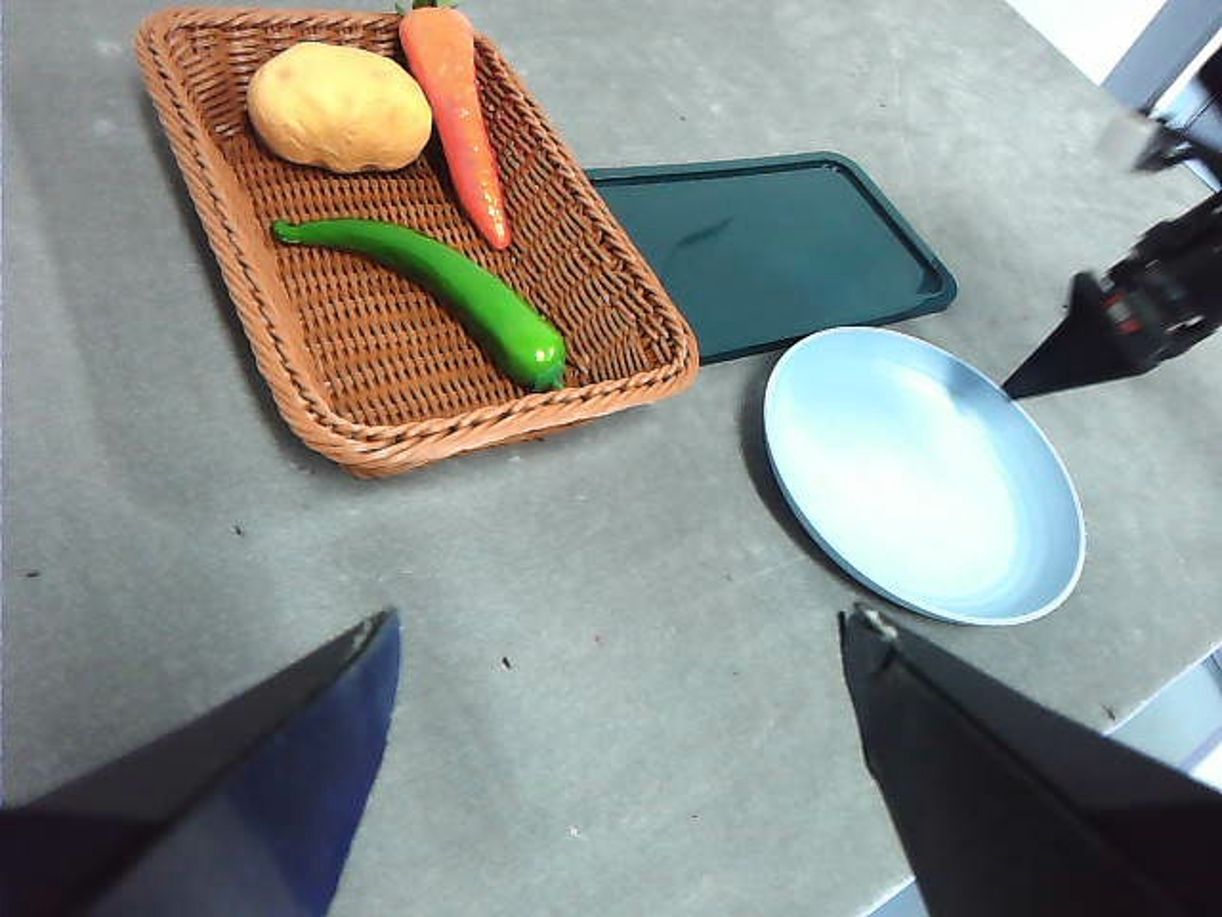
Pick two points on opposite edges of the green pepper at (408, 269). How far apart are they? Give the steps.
Real size: about 14.3 cm
Opposite edges: (324, 219), (564, 362)
Size in the image = sqrt((564 - 324)^2 + (362 - 219)^2) = 279 px
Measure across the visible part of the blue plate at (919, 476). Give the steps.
Real size: about 19.7 cm
Opposite edges: (791, 348), (1052, 609)
Size in the image = sqrt((1052 - 791)^2 + (609 - 348)^2) = 369 px
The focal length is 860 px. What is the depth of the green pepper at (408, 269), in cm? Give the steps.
Depth = focal length * real size / size in the image = 860 * 14.3 / 279 = 44.1 cm
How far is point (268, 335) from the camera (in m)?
0.349
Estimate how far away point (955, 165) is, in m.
0.758
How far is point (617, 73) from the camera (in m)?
0.666
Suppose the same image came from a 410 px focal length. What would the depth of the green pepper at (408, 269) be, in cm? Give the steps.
Depth = focal length * real size / size in the image = 410 * 14.3 / 279 = 21.0 cm
